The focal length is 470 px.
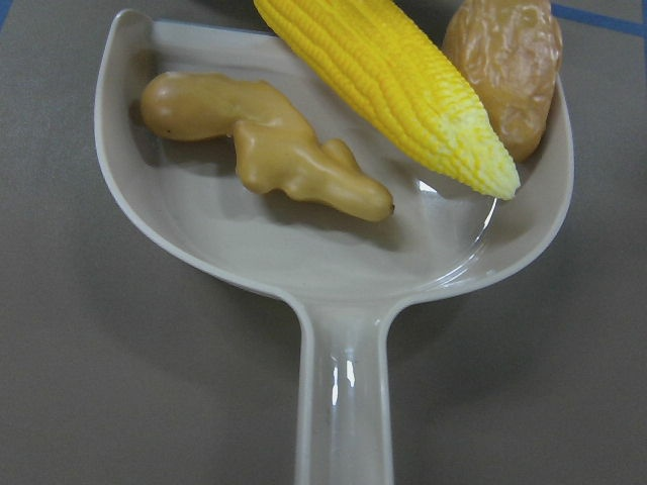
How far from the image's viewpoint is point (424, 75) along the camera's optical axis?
0.210m

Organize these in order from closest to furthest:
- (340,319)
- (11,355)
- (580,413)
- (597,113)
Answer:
(340,319) < (11,355) < (580,413) < (597,113)

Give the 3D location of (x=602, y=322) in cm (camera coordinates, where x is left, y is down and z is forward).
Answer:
(-14.9, 4.1, 25.1)

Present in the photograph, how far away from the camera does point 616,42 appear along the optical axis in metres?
0.303

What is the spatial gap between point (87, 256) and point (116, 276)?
0.058 feet

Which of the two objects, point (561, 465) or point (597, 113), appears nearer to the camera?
point (561, 465)

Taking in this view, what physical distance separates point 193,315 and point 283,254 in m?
0.053

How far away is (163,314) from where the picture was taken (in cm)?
22.7

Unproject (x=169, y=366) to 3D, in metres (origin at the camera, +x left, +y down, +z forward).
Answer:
(0.073, 0.057, 0.221)

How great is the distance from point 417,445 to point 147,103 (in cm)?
20.8

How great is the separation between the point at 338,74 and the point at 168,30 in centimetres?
10.7

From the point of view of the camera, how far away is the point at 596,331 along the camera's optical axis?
249 mm

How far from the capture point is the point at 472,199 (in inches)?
10.24

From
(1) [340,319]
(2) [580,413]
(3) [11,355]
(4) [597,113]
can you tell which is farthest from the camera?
(4) [597,113]

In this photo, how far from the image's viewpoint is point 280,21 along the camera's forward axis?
0.237 meters

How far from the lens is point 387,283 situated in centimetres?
24.2

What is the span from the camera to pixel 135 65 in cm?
24.5

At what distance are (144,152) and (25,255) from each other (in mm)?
75

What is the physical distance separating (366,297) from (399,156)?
0.272 feet

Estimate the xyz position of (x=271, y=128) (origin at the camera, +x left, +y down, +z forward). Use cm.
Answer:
(2.6, -5.7, 23.1)

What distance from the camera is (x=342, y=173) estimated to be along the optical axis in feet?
0.755

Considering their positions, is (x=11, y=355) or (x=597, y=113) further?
(x=597, y=113)

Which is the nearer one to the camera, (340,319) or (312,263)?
(340,319)
